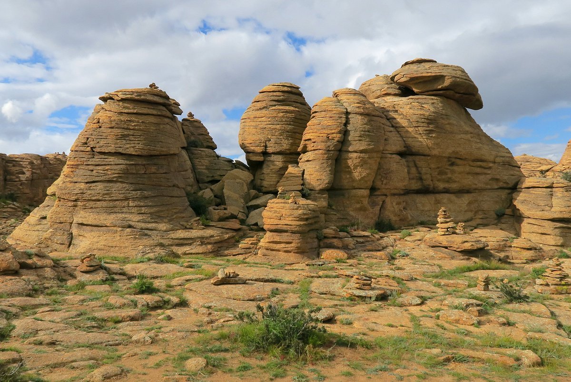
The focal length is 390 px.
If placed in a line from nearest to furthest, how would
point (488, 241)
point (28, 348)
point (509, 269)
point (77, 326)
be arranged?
point (28, 348) < point (77, 326) < point (509, 269) < point (488, 241)

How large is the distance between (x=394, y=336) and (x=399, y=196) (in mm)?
18223

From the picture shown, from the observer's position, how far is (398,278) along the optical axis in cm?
1692

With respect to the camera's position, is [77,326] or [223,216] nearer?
[77,326]

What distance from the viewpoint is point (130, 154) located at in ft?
71.1

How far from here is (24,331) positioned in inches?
382

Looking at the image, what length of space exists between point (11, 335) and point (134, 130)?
14332 mm

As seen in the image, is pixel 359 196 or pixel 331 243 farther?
pixel 359 196

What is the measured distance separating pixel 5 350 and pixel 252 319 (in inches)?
225

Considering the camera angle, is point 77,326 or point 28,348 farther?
point 77,326

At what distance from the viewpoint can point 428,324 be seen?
11734mm

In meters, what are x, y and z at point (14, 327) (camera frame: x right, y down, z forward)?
(-6.83, 3.45, 9.84)

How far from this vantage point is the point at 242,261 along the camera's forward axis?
20.0 m

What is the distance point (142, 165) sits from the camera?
21922 millimetres

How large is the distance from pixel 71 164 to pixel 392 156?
65.8ft

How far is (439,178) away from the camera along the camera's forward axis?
28.5 metres

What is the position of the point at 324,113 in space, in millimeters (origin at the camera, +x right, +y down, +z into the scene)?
(2632, -5216, 26172)

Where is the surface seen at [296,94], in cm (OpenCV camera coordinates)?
(81, -732, 2967)

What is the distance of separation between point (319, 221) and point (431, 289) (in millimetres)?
7830

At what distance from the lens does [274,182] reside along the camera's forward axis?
2816cm

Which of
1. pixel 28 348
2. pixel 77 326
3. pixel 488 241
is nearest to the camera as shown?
pixel 28 348

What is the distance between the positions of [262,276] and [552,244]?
62.7 feet

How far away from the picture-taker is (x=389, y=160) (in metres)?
26.9
